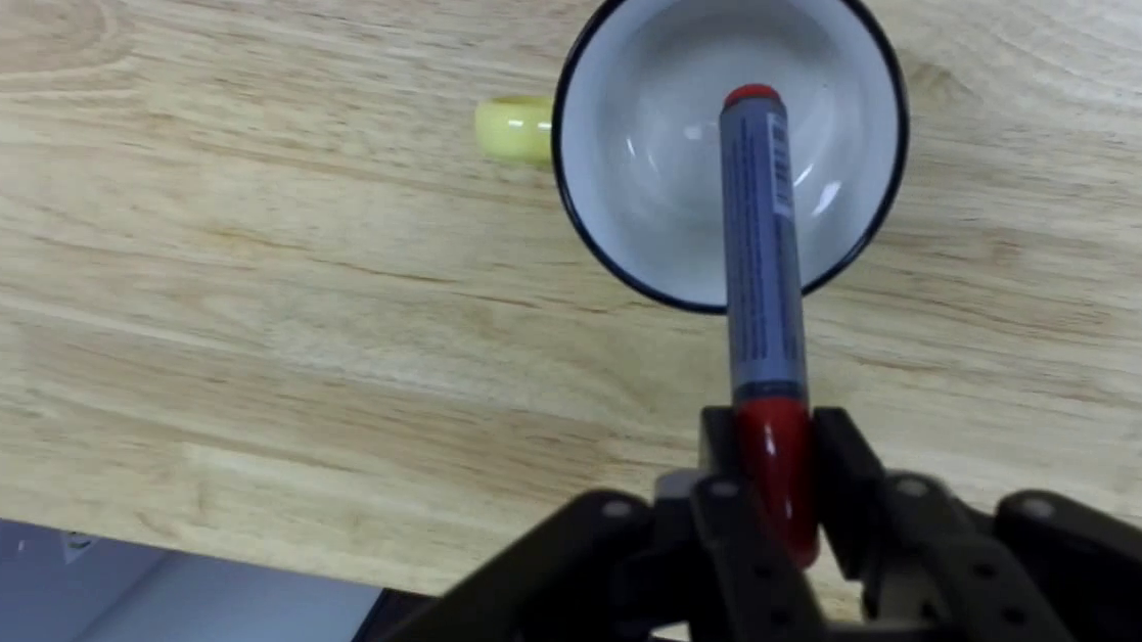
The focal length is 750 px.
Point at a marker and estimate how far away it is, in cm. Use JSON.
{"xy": [765, 289], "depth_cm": 17.8}
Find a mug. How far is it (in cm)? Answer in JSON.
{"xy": [665, 54], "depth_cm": 22.3}
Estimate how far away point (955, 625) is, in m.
0.090
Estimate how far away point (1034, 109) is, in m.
0.270
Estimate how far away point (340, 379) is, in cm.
34.8
